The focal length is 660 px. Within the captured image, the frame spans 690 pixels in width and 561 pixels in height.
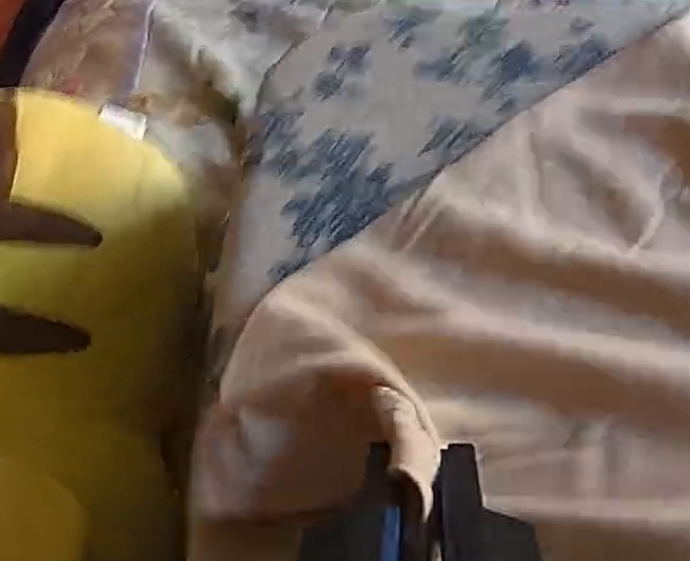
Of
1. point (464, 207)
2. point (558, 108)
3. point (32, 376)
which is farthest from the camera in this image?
point (32, 376)

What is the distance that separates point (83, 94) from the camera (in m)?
0.628

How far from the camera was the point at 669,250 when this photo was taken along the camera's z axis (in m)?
0.154

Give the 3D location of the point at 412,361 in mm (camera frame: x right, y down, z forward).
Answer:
(15, 18, 143)

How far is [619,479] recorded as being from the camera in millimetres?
122

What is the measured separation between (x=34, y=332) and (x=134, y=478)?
8.8 centimetres

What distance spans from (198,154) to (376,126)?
1.394 ft

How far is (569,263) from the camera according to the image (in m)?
0.156

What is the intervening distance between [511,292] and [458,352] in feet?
0.072

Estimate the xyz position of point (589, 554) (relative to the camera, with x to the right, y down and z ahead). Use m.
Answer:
(0.046, 0.054, 0.113)

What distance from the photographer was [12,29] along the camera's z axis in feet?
2.662

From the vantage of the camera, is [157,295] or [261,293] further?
[157,295]

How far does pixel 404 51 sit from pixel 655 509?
0.560 ft

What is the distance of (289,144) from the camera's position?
7.72 inches

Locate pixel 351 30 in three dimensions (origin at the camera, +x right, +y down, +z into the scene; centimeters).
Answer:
(0.1, -9.4, 23.4)

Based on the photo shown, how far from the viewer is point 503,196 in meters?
0.172

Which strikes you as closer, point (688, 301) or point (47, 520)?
point (688, 301)

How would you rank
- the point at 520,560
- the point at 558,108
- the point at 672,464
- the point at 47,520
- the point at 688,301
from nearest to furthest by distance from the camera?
the point at 520,560, the point at 672,464, the point at 688,301, the point at 558,108, the point at 47,520

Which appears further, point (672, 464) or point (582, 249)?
point (582, 249)

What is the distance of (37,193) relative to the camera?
1.029 feet

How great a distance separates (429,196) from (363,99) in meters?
0.051

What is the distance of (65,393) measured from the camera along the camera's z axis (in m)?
0.295

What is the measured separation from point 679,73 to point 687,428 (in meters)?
0.135
